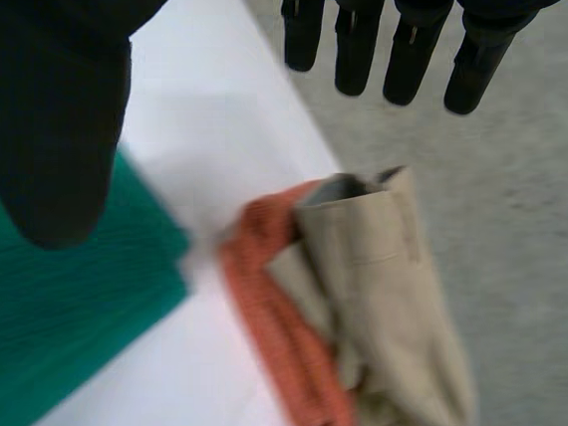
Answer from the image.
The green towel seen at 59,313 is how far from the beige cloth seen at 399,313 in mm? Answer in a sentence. I get 175 mm.
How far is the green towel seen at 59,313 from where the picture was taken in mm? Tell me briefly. Approximately 179 mm.
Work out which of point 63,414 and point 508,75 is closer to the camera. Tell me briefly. Point 63,414, it seems.
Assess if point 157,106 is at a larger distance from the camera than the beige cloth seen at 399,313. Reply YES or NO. YES.
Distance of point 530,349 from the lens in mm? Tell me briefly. 650 mm or so.
